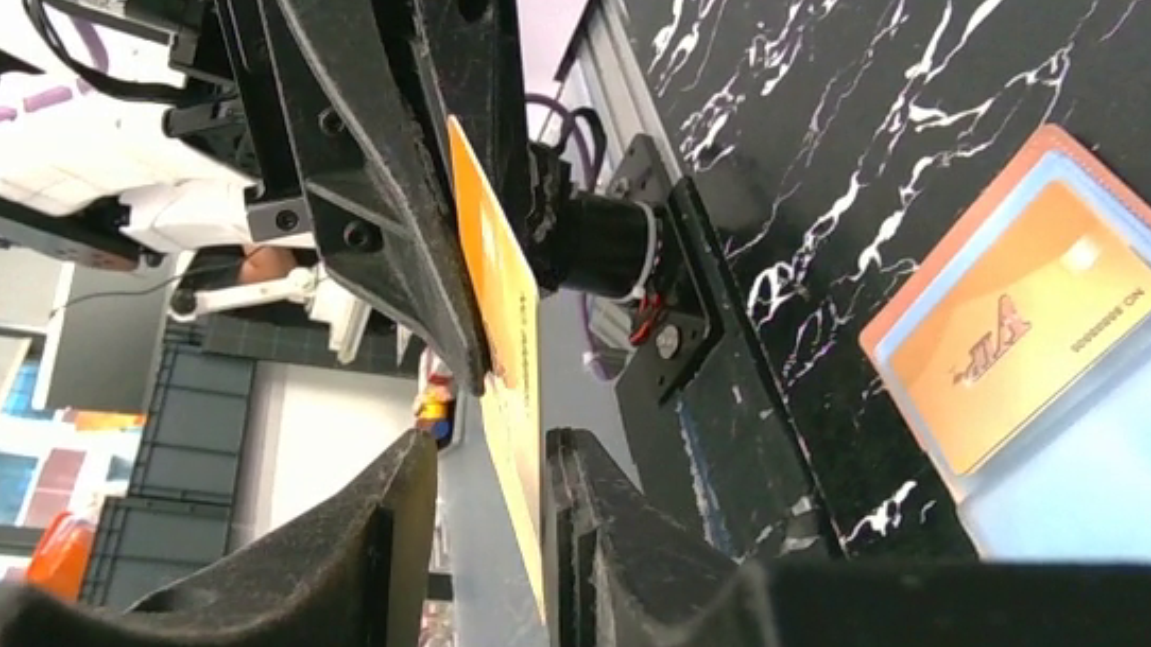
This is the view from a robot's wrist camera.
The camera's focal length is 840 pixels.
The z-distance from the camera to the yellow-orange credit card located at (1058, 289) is 25.0 centimetres.
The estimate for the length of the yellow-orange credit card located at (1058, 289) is 8.5 centimetres.
